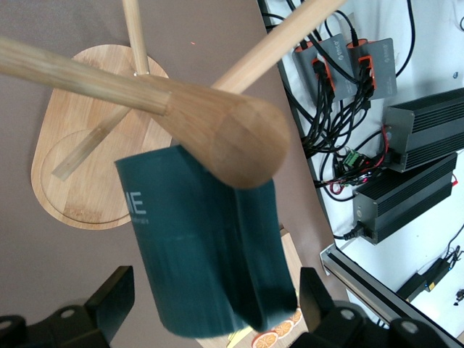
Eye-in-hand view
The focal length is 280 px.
**Is the cup seen at (203, 246) higher or lower than the gripper's aim point in the wrist camera, and by what distance (centimetres)? Roughly is fine. Say it as you would aloud.**
four centimetres up

**Camera distance of the cup seen at (203, 246) (centimetres)? Roughly is fine. Say it as you would aloud.**
twelve centimetres

